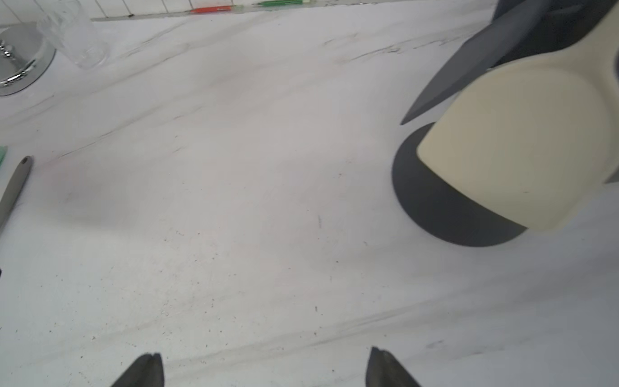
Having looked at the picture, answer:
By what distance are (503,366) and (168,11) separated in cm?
66.8

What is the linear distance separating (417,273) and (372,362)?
23.5 cm

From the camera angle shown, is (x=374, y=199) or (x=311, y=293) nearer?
(x=311, y=293)

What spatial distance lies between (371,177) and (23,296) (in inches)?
17.22

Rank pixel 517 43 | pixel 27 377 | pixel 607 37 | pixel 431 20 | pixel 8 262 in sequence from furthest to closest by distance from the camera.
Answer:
pixel 431 20 > pixel 8 262 > pixel 27 377 > pixel 517 43 > pixel 607 37

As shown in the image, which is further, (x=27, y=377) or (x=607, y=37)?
(x=27, y=377)

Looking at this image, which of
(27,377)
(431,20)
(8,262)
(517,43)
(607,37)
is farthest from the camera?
(431,20)

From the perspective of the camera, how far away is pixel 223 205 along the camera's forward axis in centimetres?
35.3

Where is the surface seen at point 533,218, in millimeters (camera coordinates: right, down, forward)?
(144, 15, 225)

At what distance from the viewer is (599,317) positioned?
0.298 m

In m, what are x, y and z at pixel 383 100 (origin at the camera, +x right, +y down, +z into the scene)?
(0.089, -0.109, 0.401)

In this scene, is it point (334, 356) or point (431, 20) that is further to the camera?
point (431, 20)

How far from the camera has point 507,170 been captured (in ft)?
0.719

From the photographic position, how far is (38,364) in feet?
0.940

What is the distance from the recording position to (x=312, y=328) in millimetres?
298

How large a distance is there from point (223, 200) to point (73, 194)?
217 mm

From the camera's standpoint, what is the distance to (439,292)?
0.309 meters

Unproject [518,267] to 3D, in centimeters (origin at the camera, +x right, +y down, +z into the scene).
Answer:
(19.1, 6.4, 31.6)

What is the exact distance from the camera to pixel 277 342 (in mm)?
293

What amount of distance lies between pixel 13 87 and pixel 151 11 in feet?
0.889

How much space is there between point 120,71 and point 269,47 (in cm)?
24.8

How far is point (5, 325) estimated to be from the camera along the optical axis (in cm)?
30.3

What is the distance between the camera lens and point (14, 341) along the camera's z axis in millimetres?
296
